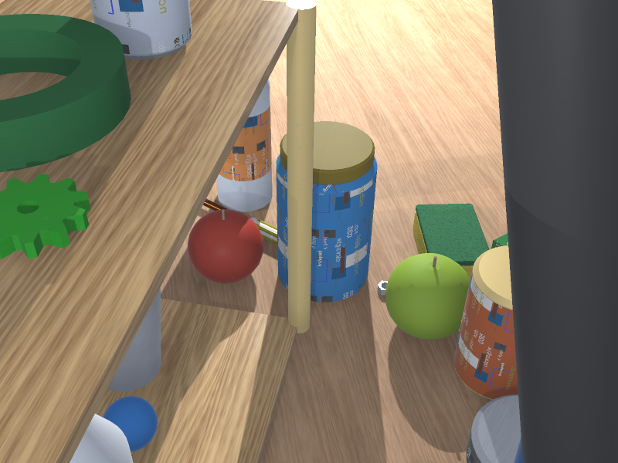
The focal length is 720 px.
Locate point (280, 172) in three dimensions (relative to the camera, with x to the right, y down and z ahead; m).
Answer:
(-0.024, -0.050, 0.608)

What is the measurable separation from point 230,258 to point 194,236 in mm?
41

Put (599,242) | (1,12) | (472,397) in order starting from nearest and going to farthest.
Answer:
1. (599,242)
2. (1,12)
3. (472,397)

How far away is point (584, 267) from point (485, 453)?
12.06 inches

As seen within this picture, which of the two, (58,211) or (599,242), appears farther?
(58,211)

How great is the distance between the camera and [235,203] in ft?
2.534

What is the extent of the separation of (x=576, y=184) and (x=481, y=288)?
12.60 inches

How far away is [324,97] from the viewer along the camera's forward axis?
3.205ft

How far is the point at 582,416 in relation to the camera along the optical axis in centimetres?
28.0

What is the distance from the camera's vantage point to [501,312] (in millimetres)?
526

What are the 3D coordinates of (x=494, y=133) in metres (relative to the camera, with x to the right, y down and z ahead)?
(0.233, -0.123, 0.910)

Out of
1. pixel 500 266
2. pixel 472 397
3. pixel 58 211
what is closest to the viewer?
pixel 58 211

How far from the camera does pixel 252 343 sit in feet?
2.042

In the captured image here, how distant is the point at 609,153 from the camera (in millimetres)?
218

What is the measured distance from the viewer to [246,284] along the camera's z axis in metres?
0.691

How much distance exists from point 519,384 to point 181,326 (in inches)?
15.40

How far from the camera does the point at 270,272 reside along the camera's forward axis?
0.704 meters

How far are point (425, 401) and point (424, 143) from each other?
1.290 ft

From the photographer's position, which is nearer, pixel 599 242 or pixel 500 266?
pixel 599 242

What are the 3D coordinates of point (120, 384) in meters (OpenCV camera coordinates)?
(-0.149, 0.121, 0.573)

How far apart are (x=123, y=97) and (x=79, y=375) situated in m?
0.163

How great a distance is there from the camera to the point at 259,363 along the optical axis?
23.83 inches

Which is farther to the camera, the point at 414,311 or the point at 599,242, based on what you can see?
the point at 414,311
